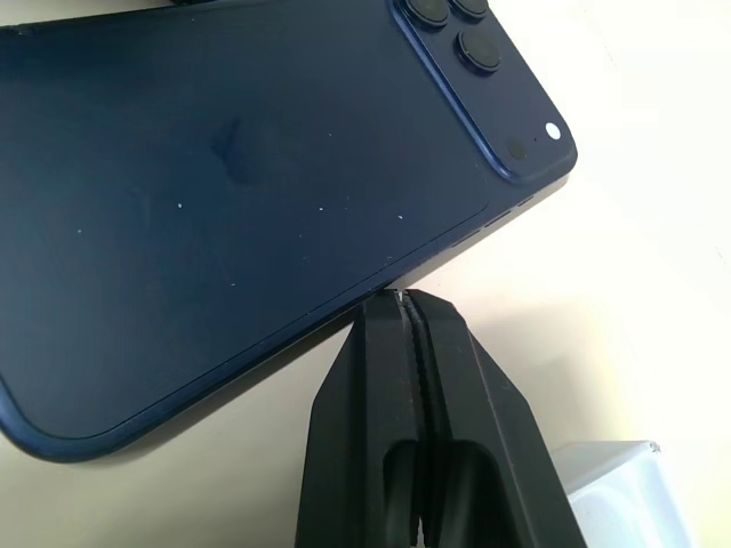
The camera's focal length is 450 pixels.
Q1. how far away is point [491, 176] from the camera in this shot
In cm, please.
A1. About 12.2 centimetres.

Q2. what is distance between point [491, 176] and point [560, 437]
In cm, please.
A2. Roughly 6.9 centimetres in a straight line.

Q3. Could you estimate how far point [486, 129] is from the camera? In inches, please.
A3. About 5.0 inches from the camera.

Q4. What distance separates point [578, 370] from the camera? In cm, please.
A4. Roughly 12.0 centimetres.

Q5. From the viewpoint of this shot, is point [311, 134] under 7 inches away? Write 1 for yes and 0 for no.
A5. 1

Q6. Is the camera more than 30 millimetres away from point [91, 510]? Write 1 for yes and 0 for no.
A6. 1

